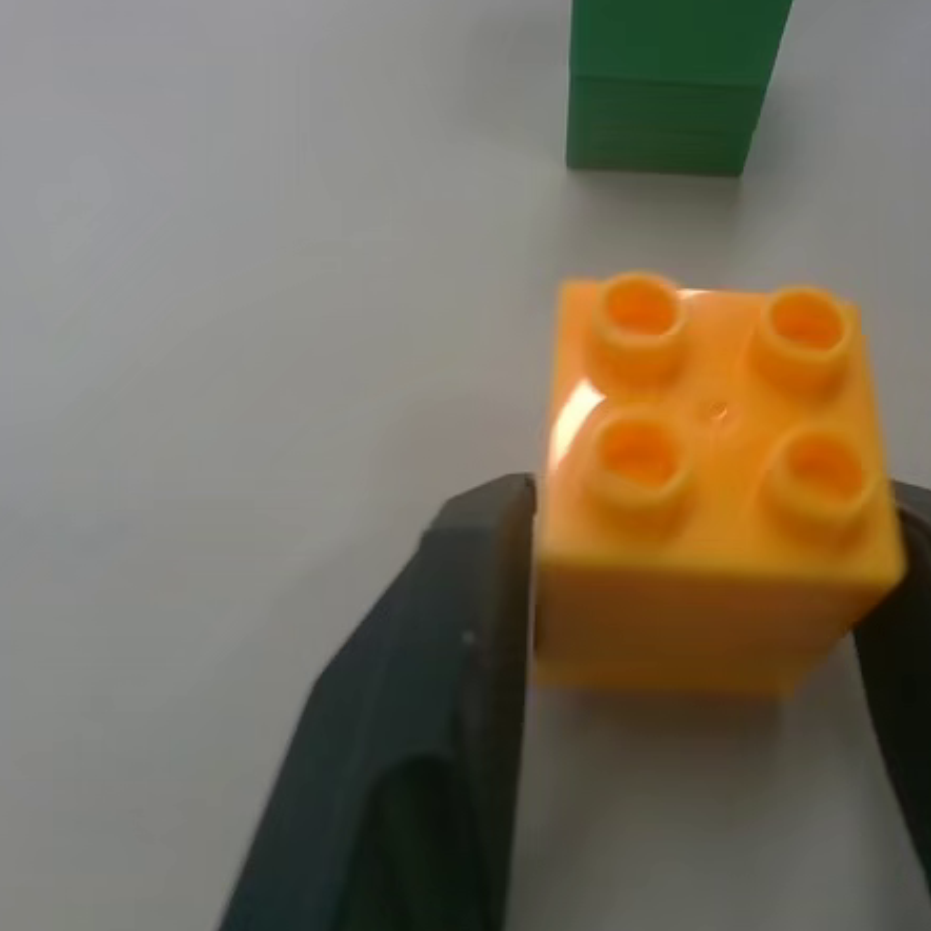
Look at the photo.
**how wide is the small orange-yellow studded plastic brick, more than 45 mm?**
no

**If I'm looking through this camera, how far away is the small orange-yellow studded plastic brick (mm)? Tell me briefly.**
Around 76 mm.

